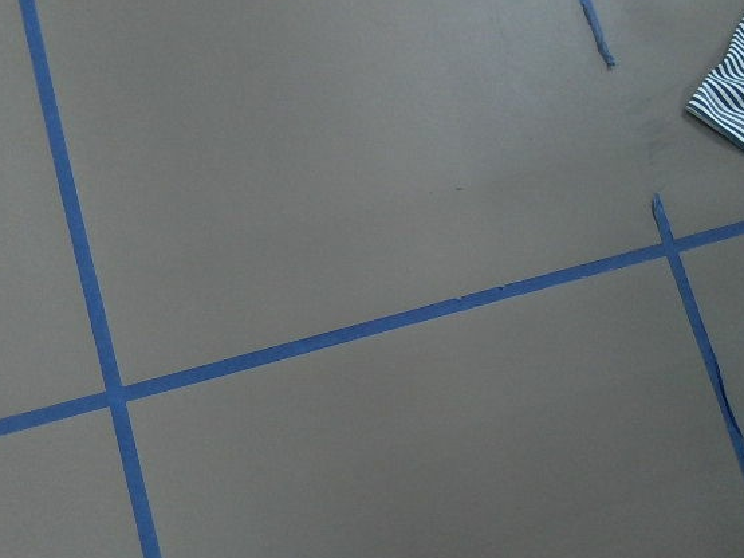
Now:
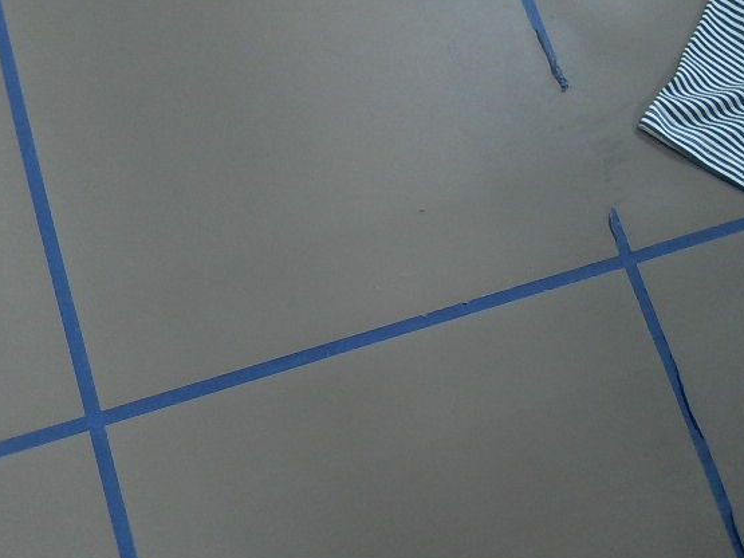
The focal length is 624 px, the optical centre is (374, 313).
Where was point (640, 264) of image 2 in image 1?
[682, 253]
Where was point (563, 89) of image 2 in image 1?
[609, 67]
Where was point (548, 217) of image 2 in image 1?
[590, 201]
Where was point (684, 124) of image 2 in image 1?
[732, 108]
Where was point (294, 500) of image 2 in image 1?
[319, 486]
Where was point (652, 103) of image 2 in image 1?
[700, 85]
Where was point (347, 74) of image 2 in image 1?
[385, 43]
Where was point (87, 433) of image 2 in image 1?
[108, 410]
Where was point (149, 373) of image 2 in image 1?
[173, 349]
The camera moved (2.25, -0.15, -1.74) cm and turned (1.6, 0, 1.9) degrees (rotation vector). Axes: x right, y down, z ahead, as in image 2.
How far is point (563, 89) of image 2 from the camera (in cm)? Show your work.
In image 1: (609, 67)
Lens distortion: small
Without the rotation = (609, 67) rotated by (-1.6, 0, -1.9) degrees = (599, 79)
Parallax in x = 599 - 563 = 36 px
Pixels from centre = 599 - 374 = 225 px
Depth = (focal length * move right - pixels from centre * move ahead) / parallax = (624 * 2.25 - 225 * (-1.74)) / 36 = (1404 - (-391.5)) / 36 = 1795.5 / 36 = 49.9 cm
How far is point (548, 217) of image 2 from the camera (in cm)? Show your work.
In image 1: (590, 201)
Lens distortion: small
Without the rotation = (590, 201) rotated by (-1.6, 0, -1.9) degrees = (585, 212)
Parallax in x = 585 - 548 = 37 px
Pixels from centre = 585 - 374 = 211 px
Depth = (focal length * move right - pixels from centre * move ahead) / parallax = (624 * 2.25 - 211 * (-1.74)) / 37 = (1404 - (-367.14)) / 37 = 1771.14 / 37 = 47.9 cm
